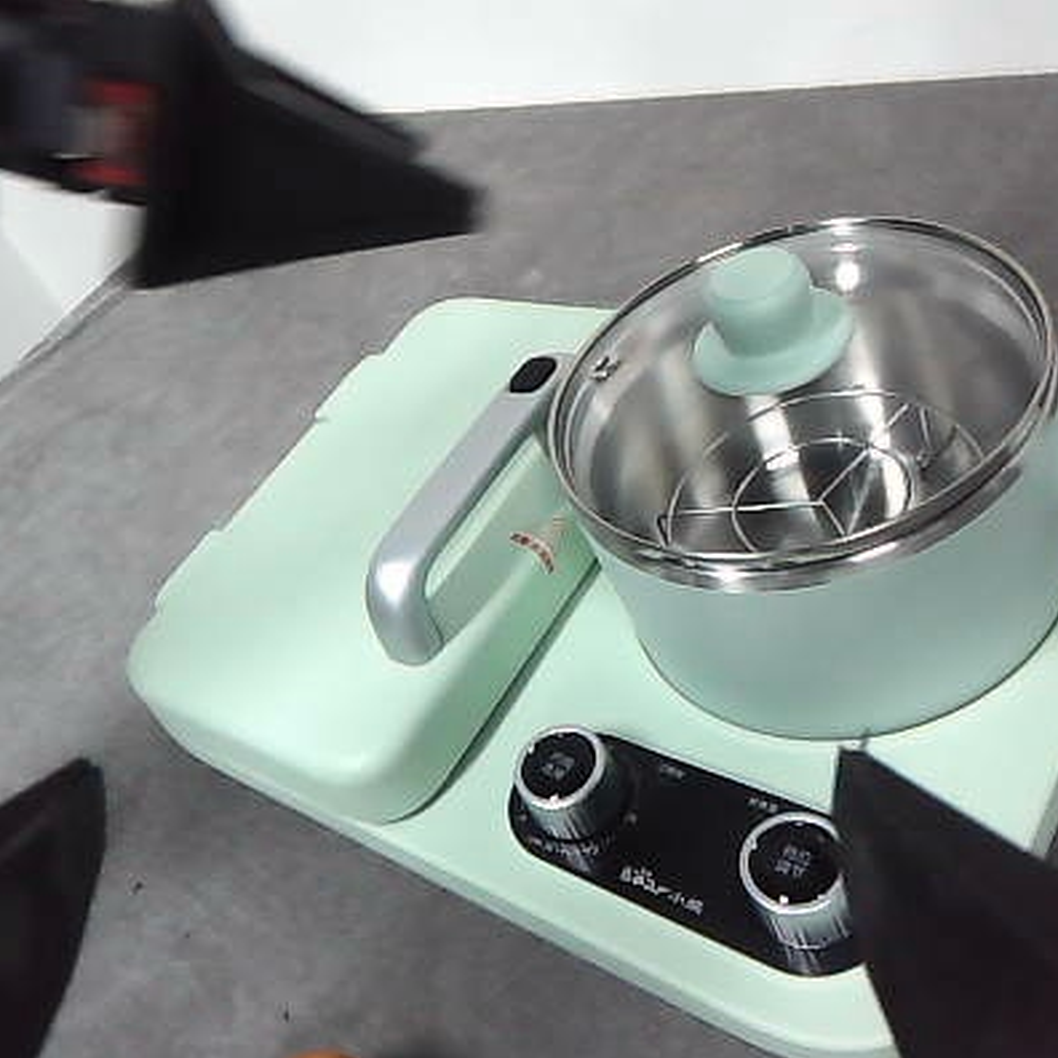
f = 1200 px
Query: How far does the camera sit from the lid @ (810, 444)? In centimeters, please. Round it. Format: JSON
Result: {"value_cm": 43}
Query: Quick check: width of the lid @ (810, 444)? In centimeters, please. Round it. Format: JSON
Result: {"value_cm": 15}
